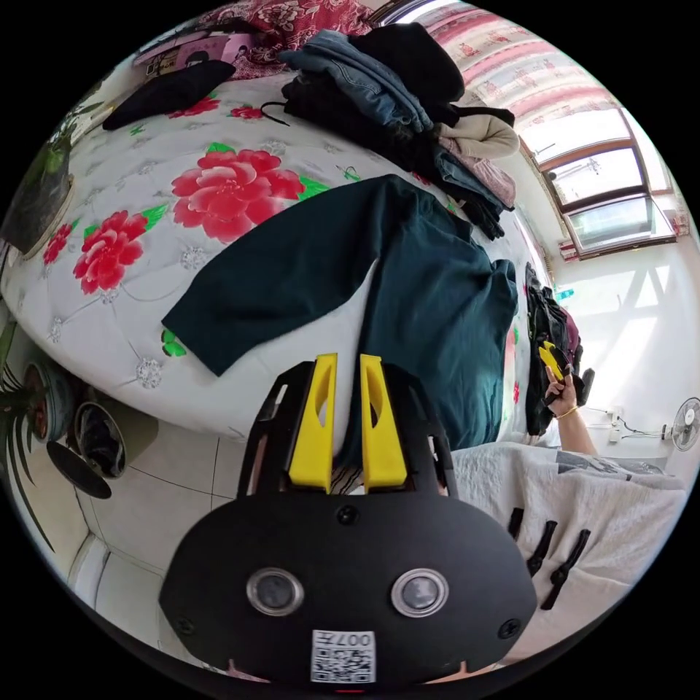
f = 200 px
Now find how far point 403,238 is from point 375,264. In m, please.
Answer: 0.074 meters
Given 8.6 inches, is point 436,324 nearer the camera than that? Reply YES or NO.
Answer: NO
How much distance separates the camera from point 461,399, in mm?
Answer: 354 millimeters
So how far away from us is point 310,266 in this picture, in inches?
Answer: 9.3 inches
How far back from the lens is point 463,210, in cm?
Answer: 48.1 centimeters
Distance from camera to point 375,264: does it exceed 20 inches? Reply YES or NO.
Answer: NO
